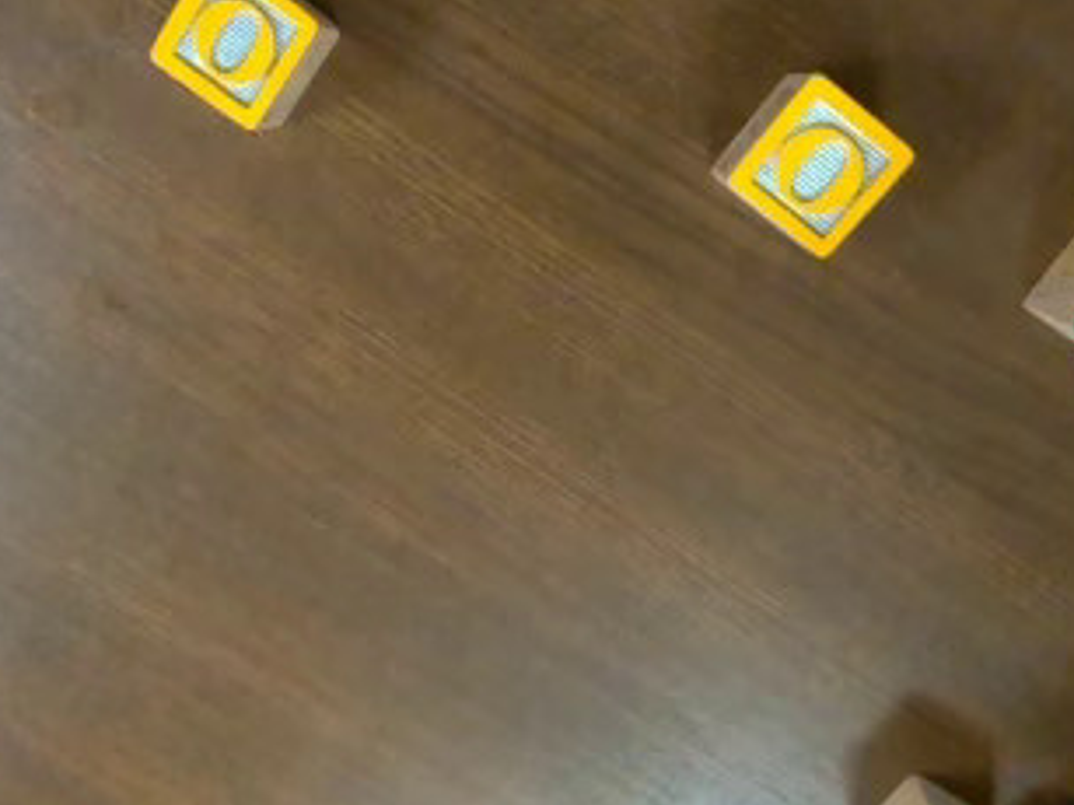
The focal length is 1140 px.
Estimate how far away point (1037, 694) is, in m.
0.322
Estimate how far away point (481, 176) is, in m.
0.297
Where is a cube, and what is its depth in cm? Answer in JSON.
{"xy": [243, 43], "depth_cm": 26.3}
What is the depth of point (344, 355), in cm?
31.7
